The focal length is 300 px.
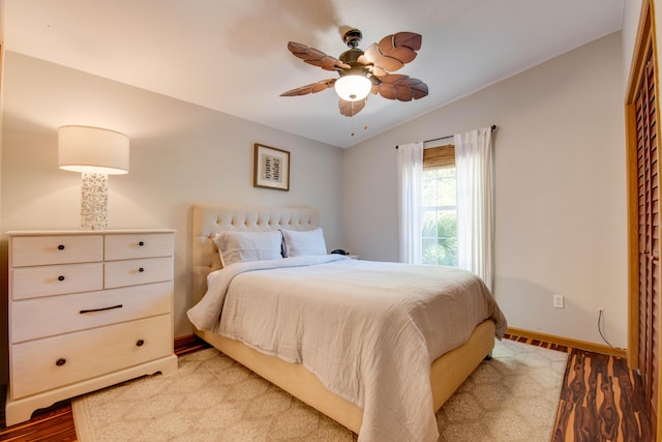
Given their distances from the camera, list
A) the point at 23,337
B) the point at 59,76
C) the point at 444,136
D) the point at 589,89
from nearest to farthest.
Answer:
the point at 23,337 → the point at 59,76 → the point at 589,89 → the point at 444,136

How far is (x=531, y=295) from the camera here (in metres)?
2.88

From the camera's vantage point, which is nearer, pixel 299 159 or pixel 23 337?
pixel 23 337

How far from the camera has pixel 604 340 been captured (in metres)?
2.49

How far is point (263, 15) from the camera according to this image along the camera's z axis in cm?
194

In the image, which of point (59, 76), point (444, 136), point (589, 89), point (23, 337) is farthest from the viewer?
point (444, 136)

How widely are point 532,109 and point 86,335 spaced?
4.05 m

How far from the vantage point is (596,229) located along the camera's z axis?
8.39 ft

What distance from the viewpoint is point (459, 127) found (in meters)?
3.33

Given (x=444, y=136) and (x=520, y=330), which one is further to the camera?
(x=444, y=136)

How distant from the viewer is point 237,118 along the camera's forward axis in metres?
3.18

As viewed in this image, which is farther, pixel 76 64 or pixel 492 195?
pixel 492 195

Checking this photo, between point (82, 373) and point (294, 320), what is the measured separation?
137cm

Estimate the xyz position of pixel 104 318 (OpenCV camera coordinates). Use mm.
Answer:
(-1453, 625, 1900)

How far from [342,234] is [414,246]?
1.24m

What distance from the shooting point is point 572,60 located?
2.68m

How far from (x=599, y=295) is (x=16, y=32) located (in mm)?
4677

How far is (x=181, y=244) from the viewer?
8.98 feet

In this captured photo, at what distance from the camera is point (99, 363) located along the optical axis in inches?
73.7

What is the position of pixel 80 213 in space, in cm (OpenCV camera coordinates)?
(-187, -5, 221)

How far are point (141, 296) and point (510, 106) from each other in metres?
3.70

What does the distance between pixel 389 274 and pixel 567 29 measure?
8.12 feet

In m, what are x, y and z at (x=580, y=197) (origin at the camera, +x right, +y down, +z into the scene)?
(2.22, -0.21, 2.63)
